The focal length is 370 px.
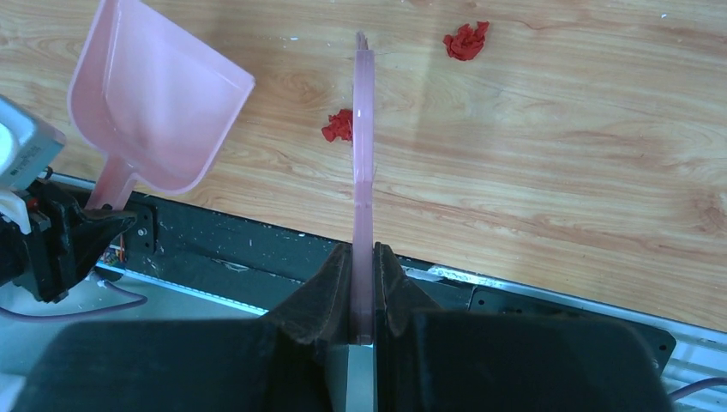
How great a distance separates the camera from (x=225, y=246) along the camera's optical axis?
0.47m

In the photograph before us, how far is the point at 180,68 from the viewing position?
329mm

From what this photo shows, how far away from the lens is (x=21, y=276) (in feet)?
0.83

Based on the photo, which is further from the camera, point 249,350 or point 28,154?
point 28,154

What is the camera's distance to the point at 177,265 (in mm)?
495

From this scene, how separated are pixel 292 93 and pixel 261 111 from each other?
4.3 centimetres

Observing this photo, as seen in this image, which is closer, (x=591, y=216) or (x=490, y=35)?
(x=490, y=35)

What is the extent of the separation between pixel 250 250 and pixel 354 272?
38.1 centimetres

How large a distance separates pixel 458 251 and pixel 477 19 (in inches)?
9.07

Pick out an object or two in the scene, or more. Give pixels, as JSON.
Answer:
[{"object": "pink brush", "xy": [364, 128]}]

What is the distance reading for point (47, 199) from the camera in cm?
23.7

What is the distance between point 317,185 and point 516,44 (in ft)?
0.80

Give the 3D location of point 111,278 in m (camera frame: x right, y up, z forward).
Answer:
(-0.364, -0.109, 0.534)

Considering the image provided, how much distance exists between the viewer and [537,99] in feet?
1.12

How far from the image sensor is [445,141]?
1.223 ft

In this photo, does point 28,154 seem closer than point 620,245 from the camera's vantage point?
Yes

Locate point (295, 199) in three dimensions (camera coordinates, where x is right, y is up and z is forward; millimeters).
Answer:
(-76, 5, 432)

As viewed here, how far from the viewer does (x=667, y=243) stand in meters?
0.35
